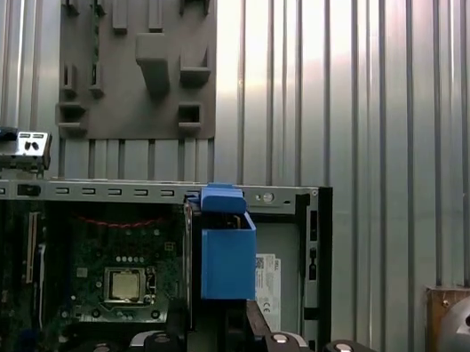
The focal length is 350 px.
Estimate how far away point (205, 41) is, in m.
0.473
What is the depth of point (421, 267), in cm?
47.7
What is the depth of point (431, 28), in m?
0.494
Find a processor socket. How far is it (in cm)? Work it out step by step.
Location: (124, 288)
Endpoints: (104, 285), (145, 285)
Apparent span = 145 - 104 = 41 px
True span ≈ 5.1 cm
Depth = focal length * true span / apparent span = 350 * 5.1 / 41 = 43.5 cm
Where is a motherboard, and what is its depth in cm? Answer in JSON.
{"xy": [87, 268], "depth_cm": 44.2}
